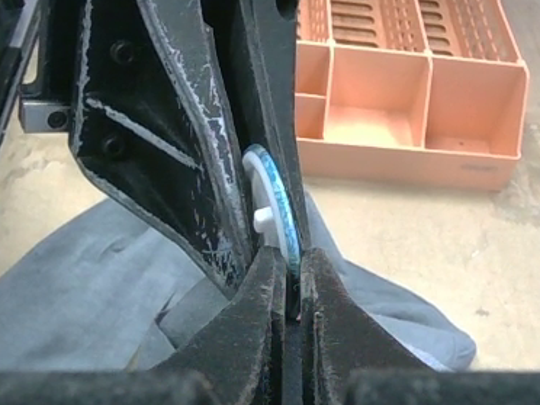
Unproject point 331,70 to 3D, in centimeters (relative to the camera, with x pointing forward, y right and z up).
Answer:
(48.9, 4.8, 10.3)

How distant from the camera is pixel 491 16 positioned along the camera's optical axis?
1.888ft

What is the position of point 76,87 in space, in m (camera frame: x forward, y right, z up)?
(0.189, -0.057, 0.034)

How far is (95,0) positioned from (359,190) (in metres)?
0.367

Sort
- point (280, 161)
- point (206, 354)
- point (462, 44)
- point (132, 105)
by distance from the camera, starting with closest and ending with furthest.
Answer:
1. point (206, 354)
2. point (280, 161)
3. point (132, 105)
4. point (462, 44)

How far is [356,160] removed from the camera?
1.656 feet

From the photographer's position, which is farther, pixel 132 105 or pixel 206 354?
pixel 132 105

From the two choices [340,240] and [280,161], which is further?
[340,240]

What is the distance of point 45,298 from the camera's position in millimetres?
400

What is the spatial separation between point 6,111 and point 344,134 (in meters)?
0.282

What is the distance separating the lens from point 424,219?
0.505 metres

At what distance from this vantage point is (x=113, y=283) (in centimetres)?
40.2

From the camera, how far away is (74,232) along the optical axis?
0.429 meters

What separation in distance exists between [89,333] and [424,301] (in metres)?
0.228

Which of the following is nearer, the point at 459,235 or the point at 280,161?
the point at 280,161

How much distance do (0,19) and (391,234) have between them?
406 mm

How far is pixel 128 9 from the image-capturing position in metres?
0.177

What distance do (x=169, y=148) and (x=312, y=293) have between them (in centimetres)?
8.3

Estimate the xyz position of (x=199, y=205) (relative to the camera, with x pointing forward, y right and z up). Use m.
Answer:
(0.167, -0.018, -0.001)

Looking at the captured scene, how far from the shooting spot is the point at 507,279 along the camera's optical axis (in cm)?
47.6

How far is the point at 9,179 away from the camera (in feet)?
1.610

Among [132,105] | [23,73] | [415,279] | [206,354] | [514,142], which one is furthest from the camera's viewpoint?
[23,73]

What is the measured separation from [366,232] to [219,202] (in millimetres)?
349
